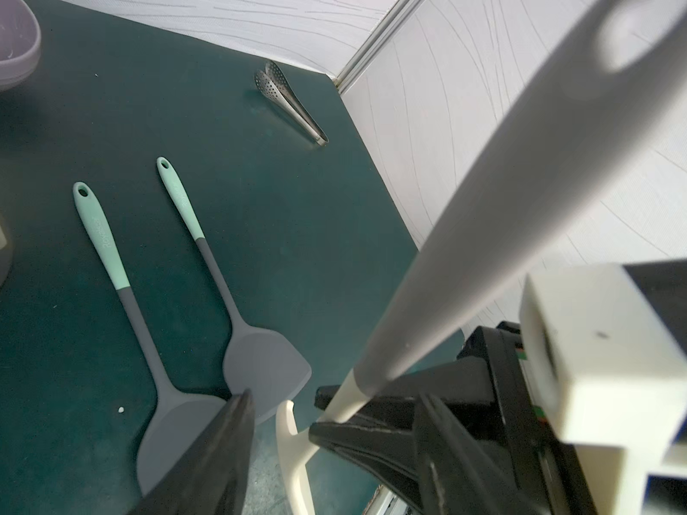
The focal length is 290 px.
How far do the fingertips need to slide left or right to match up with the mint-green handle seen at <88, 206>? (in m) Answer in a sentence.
The side offset from the fingertips to the mint-green handle seen at <88, 206> works out to 0.249m left.
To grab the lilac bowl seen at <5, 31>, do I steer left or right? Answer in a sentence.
To line up with the lilac bowl seen at <5, 31>, the gripper must shift left.
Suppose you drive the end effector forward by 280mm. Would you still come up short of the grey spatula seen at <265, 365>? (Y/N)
N.
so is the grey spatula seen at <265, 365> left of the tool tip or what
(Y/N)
Y.
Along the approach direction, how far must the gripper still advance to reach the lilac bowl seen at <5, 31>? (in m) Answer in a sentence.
In the pointing direction, the distance still to close between the jaws and the lilac bowl seen at <5, 31> is 0.270m.
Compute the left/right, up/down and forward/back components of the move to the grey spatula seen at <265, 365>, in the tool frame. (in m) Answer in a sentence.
In the end effector's own frame, reaching the grey spatula seen at <265, 365> takes a move of 0.079m left, 0.176m down and 0.179m forward.
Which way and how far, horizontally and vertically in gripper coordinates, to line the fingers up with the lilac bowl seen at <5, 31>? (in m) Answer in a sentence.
The alignment correction needed for the lilac bowl seen at <5, 31> in the gripper frame is 0.313m left and 0.138m up.
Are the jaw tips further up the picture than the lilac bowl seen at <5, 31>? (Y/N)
N.
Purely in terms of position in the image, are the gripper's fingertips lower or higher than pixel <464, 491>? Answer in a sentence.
In the image, the gripper's fingertips appear higher than pixel <464, 491>.
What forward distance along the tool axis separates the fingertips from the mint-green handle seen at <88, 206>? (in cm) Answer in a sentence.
The gripper's remaining advance to be level with the mint-green handle seen at <88, 206> is 21.8cm.
